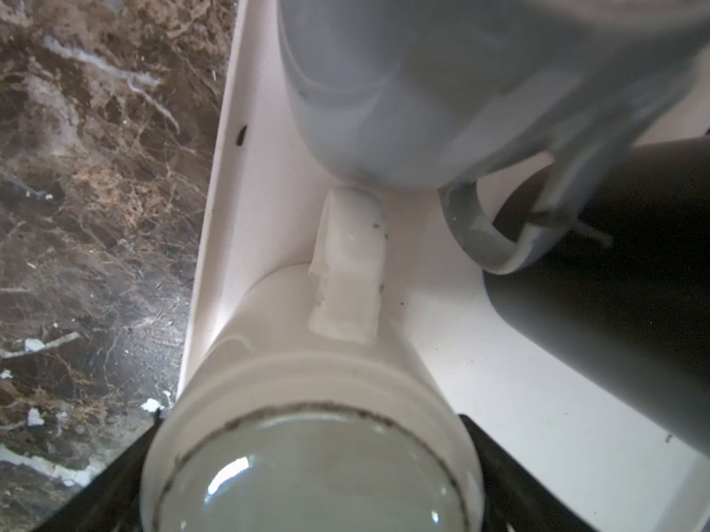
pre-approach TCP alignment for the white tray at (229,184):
35 mm left / 58 mm up
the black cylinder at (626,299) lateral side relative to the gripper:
right
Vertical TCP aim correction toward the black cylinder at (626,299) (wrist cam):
up
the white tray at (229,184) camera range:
128 mm
